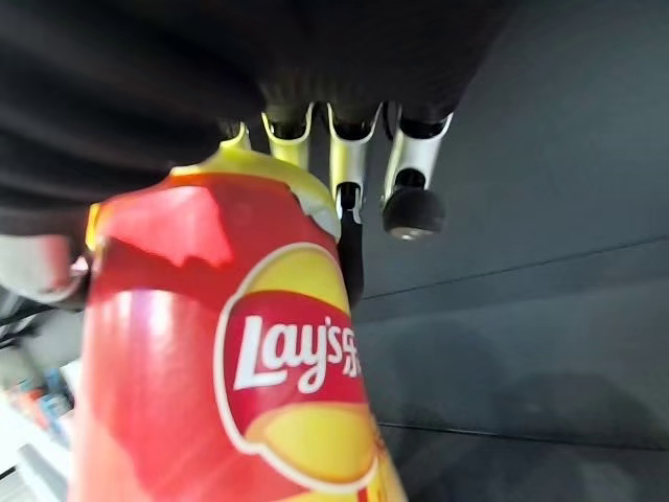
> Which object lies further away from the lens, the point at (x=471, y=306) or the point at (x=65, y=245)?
the point at (x=471, y=306)
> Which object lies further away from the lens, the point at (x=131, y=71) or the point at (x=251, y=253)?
the point at (x=251, y=253)
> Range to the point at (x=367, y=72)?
~0.063 m
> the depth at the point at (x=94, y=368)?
~0.075 m
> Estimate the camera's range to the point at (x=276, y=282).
~0.078 m
